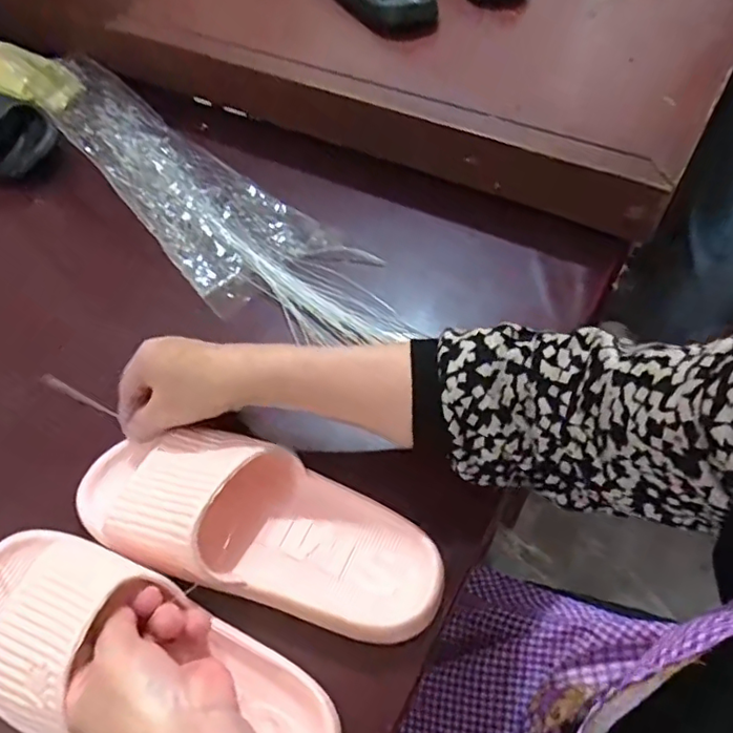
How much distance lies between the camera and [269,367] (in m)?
0.395

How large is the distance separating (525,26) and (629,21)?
123 millimetres

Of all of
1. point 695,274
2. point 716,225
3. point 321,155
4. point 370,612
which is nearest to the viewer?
point 370,612

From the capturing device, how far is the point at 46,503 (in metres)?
0.572

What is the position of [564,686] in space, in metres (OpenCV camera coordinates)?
(0.165, 0.266, 0.497)

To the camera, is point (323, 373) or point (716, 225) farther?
point (716, 225)

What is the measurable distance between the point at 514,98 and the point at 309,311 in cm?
49.5

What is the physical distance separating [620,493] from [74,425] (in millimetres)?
496

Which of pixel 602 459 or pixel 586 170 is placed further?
pixel 586 170

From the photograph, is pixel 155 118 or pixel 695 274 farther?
pixel 695 274

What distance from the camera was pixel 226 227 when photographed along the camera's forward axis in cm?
59.5

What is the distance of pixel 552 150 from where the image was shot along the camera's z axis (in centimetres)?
55.2

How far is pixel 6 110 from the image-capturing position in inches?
26.66

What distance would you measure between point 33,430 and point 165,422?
230 millimetres

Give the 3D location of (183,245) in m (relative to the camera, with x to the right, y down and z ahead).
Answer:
(-0.178, -0.118, 0.579)

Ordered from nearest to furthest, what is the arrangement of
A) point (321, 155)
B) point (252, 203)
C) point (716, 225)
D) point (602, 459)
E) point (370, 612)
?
point (602, 459)
point (370, 612)
point (252, 203)
point (321, 155)
point (716, 225)

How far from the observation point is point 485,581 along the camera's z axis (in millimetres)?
629

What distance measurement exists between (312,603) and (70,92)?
27.12 inches

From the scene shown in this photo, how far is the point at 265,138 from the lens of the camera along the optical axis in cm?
71.5

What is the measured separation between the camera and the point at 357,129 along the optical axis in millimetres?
646

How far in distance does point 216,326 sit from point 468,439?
0.274 m

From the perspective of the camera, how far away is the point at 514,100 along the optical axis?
0.824 meters

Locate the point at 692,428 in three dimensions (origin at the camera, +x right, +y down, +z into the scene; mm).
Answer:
(147, 28, 269)
